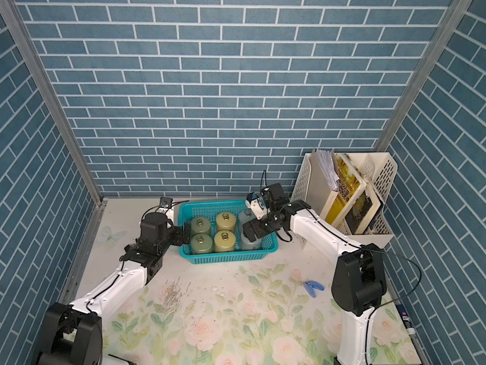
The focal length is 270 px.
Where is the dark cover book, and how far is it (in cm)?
(367, 203), 95.4 cm
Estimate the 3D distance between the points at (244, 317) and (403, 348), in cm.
49.9
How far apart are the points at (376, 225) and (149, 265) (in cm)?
95.0
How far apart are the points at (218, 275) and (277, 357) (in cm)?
33.0
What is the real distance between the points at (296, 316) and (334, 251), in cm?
41.2
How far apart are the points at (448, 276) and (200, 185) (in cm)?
92.6
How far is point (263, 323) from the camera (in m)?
0.88
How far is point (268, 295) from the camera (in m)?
0.94
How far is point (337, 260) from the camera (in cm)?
54.3
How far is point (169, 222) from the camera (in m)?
0.69
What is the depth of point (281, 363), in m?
0.80
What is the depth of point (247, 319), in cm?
88.3
